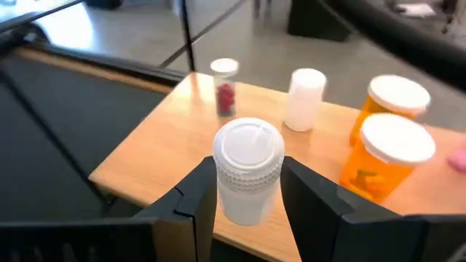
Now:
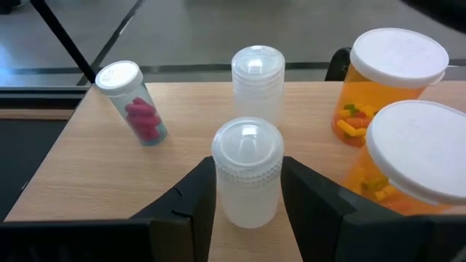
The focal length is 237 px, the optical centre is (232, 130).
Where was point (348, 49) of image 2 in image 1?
hidden
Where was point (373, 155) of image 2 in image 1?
[361, 135]
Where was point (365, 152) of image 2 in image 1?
[360, 138]
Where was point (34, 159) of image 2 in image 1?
[137, 111]
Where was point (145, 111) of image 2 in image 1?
[230, 92]
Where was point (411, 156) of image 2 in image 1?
[381, 138]
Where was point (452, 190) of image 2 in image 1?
[395, 155]
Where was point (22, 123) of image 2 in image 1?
[132, 87]
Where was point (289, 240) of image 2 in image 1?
hidden
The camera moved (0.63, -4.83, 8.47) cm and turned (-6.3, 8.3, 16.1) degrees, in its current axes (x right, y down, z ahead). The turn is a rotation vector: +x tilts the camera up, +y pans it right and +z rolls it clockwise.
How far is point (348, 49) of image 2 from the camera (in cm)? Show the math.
Same point in image 1: hidden, so can't triangulate
Depth ≈ 24.8 cm
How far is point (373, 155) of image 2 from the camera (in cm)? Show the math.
Same point in image 1: (361, 135)
Lens distortion: small
Without the rotation = (361, 135) rotated by (6.3, -8.3, -16.1) degrees = (314, 80)
Disparity in y = 80 − 155 = -75 px
Pixels from centre = 80 − 130 = -50 px
Depth = (focal length × move down − pixels from centre × move ahead) ÷ disparity = (237 × (-4.83) − (-50) × 8.47) ÷ (-75) = (-1144.71 − (-423.5)) ÷ (-75) = -721.21 ÷ (-75) = 9.6 cm
